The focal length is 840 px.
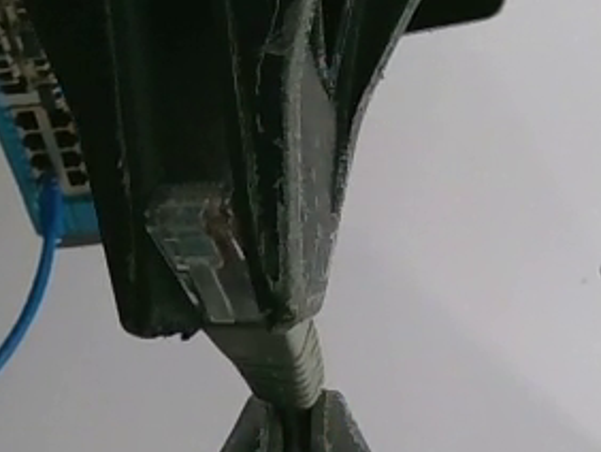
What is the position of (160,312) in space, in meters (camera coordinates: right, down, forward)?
(-0.018, 0.011, 0.106)

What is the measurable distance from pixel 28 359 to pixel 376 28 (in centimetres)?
57.1

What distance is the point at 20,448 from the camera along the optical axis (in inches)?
25.83

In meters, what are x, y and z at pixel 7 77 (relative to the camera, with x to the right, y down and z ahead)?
(-0.121, -0.061, 0.354)

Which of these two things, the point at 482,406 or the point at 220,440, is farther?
the point at 482,406

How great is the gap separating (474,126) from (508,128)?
0.105ft

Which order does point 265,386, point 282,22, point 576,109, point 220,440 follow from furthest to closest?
point 576,109 → point 220,440 → point 265,386 → point 282,22

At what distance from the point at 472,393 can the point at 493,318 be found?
0.07 metres

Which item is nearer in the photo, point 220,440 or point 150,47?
point 150,47

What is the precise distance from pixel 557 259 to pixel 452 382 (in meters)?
0.15

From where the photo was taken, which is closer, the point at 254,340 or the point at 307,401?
the point at 254,340

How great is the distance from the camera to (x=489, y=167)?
2.390 feet

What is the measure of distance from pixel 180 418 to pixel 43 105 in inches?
14.66

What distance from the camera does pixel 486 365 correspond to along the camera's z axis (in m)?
0.75

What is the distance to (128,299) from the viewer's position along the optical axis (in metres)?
0.11

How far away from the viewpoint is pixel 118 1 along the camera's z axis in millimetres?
105

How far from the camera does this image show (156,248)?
0.10 meters

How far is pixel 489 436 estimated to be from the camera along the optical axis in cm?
75.4

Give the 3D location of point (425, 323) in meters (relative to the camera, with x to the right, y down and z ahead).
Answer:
(0.110, 0.086, 0.730)

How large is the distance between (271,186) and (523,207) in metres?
0.67

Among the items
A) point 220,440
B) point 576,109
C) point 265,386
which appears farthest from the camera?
point 576,109

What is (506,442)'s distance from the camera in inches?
29.84

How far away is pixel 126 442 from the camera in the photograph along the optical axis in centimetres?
67.3
